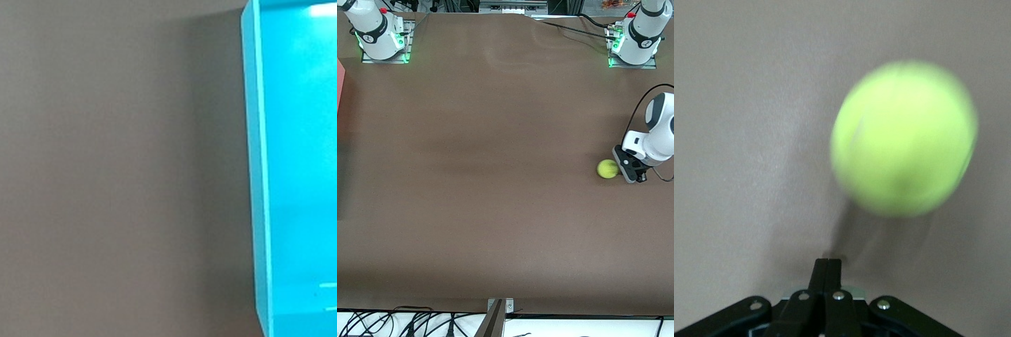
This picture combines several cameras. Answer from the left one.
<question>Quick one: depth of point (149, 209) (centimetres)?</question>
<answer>~51.2cm</answer>
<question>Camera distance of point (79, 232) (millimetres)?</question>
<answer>~510mm</answer>
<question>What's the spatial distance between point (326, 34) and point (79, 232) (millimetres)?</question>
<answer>~291mm</answer>
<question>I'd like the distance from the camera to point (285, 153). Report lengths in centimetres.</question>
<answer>~51.6cm</answer>
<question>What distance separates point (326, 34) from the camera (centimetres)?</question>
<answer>~50.4cm</answer>
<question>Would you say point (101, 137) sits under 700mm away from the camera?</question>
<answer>yep</answer>
